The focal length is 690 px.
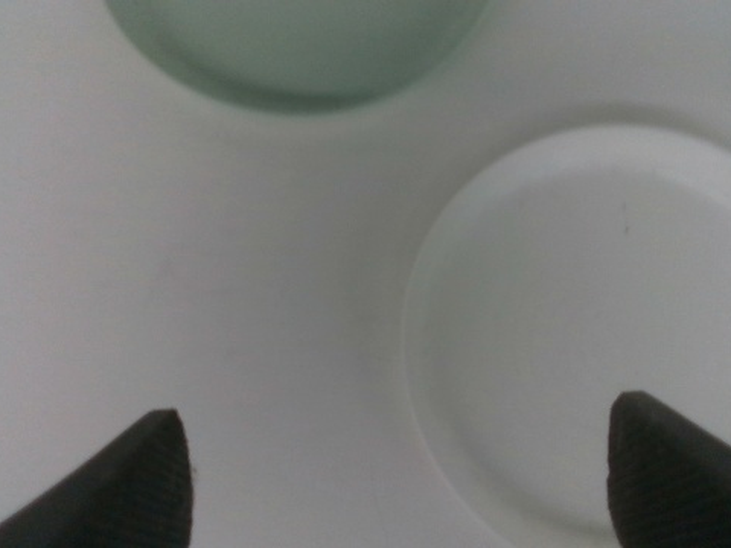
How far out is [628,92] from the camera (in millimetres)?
321

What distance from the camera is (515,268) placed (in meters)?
0.30

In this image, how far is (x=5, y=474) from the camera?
28.8 centimetres

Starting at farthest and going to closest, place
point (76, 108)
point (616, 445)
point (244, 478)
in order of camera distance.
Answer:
point (76, 108) > point (244, 478) > point (616, 445)

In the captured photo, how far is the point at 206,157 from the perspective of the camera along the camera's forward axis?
316 mm

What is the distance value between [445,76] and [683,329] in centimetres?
15.6

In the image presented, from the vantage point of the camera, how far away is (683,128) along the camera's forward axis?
315 mm

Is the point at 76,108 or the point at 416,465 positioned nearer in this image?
the point at 416,465

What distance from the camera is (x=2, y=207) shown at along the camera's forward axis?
1.017ft

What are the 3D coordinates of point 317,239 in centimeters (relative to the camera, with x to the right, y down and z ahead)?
(-2.1, -1.5, 30.8)

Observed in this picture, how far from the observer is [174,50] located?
32.0cm

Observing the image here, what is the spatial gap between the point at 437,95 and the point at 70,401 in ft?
0.69

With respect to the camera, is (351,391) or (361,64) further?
(361,64)

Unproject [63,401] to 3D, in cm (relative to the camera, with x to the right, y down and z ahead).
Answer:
(-12.7, 5.3, 29.4)

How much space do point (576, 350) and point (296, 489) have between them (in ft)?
0.43

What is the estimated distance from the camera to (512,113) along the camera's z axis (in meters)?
0.32

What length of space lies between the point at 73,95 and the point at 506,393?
236 mm
